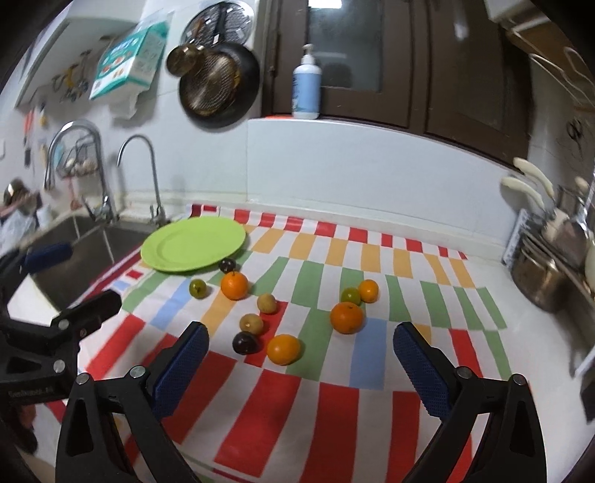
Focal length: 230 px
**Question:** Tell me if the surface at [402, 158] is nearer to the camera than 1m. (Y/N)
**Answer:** Y

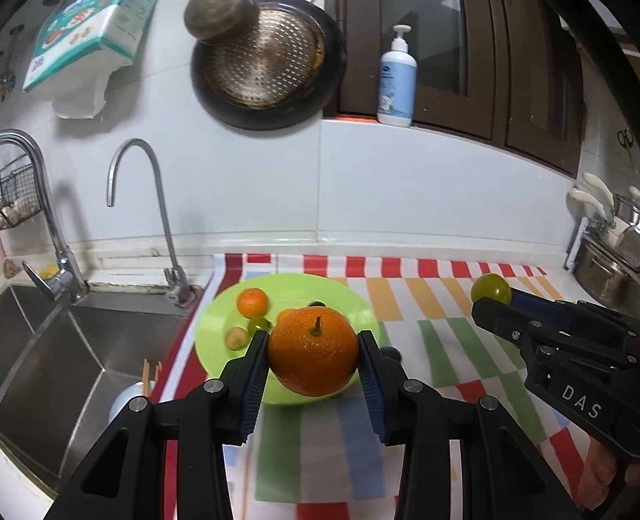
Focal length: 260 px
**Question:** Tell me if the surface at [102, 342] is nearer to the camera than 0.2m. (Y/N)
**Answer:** N

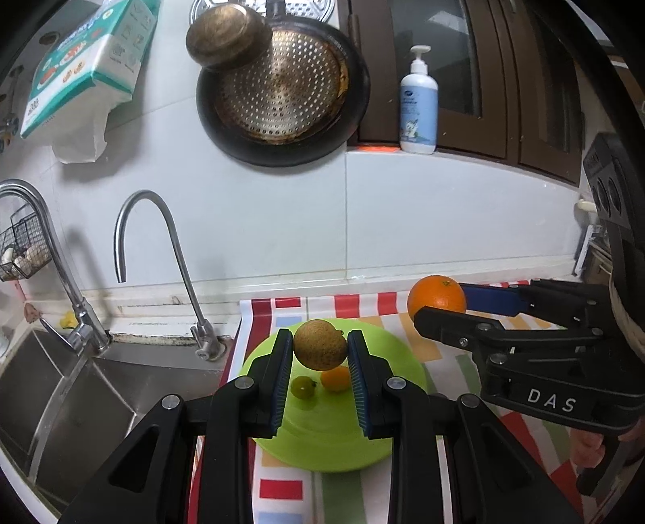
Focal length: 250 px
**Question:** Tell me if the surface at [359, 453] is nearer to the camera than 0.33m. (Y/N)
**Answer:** Y

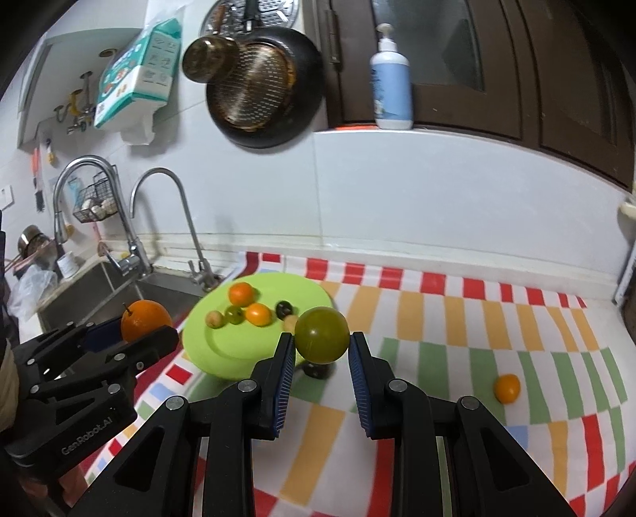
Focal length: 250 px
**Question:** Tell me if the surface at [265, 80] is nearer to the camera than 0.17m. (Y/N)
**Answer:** N

